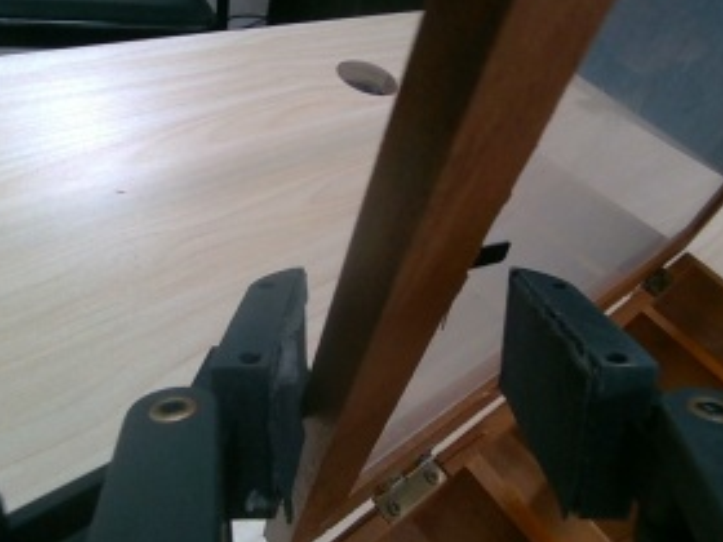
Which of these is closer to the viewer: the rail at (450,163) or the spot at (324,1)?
the rail at (450,163)
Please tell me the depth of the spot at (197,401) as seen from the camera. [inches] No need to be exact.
around 3 in
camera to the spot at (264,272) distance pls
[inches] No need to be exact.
around 11 in
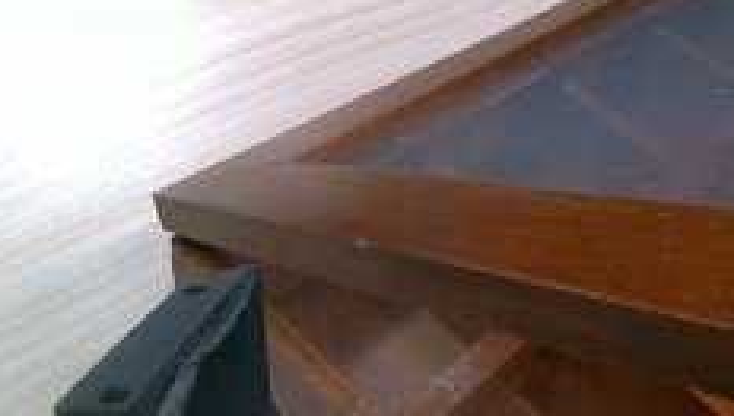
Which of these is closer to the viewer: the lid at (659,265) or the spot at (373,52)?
the lid at (659,265)
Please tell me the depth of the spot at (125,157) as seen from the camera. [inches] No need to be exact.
around 10 in
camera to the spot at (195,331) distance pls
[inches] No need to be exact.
around 3 in
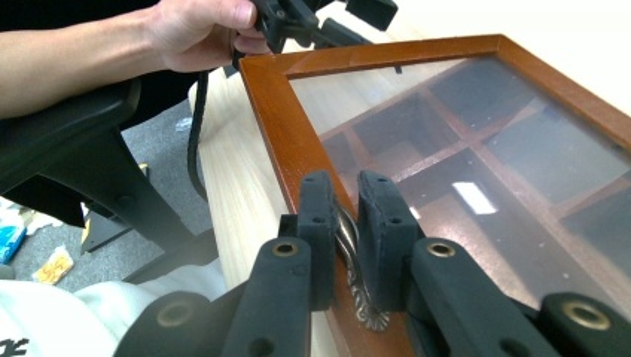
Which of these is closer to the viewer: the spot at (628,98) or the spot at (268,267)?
the spot at (268,267)
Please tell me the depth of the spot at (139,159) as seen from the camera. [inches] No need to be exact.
around 73 in
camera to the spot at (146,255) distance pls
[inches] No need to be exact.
around 58 in
